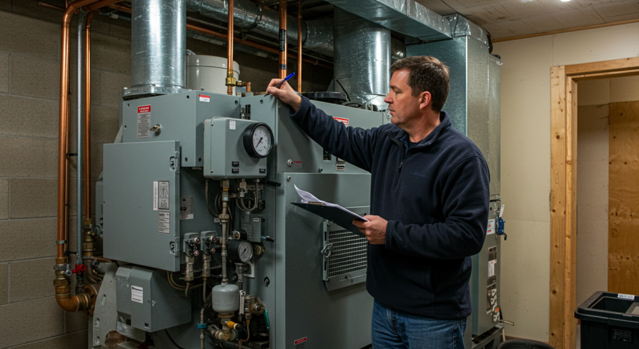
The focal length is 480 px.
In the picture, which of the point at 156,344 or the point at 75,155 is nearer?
the point at 156,344

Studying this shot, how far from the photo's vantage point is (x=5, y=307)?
7.72 ft

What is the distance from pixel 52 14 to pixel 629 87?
452 cm

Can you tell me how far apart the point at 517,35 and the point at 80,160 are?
330 centimetres

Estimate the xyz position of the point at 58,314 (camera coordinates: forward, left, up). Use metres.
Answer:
(2.55, 1.40, -0.75)

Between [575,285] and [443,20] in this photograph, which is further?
[575,285]

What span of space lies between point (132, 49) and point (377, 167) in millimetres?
1167

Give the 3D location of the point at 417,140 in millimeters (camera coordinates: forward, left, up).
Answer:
(1708, -351, 121)

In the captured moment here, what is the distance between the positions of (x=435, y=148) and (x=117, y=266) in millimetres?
1535

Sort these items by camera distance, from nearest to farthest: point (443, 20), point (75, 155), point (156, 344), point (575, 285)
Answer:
point (156, 344) → point (75, 155) → point (443, 20) → point (575, 285)

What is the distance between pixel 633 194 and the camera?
4199mm

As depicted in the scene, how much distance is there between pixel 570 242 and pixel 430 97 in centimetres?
266

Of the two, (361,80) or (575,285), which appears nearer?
(361,80)

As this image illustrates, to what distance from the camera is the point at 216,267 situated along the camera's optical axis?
1.86 metres

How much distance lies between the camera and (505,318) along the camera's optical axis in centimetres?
390

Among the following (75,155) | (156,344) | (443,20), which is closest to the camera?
(156,344)

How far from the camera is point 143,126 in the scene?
6.49 feet

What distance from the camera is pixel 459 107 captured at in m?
3.13

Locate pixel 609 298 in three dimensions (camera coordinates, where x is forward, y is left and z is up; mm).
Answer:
(2623, -1600, -682)

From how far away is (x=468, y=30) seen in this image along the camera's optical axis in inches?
125

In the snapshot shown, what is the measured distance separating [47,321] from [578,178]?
4436 millimetres

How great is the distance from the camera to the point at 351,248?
7.05ft

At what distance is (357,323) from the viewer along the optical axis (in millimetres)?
2191
